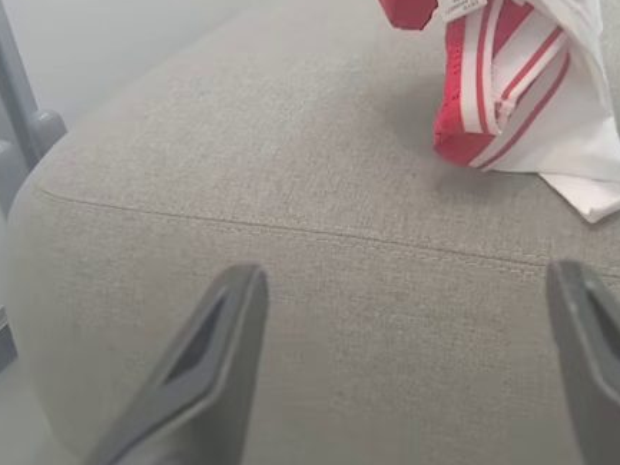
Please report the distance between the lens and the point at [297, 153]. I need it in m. Roughly 0.418 metres.
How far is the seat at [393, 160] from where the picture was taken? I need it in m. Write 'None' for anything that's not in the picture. Somewhere near 0.393 metres.
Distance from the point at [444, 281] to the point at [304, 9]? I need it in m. Straight line: 0.355 metres.
